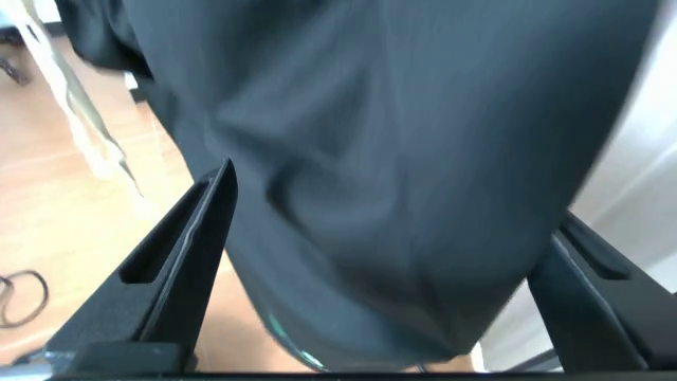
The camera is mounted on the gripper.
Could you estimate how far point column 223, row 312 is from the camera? 1182 millimetres.
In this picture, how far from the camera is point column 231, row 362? 1086 millimetres.
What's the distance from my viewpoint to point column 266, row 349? 1121 millimetres.
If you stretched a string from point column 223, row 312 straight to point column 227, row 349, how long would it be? 127 millimetres.
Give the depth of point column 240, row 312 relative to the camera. 1189 millimetres.
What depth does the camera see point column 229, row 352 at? 1103 millimetres.
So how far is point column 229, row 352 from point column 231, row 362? 31 millimetres.
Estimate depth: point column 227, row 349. 1108 millimetres.
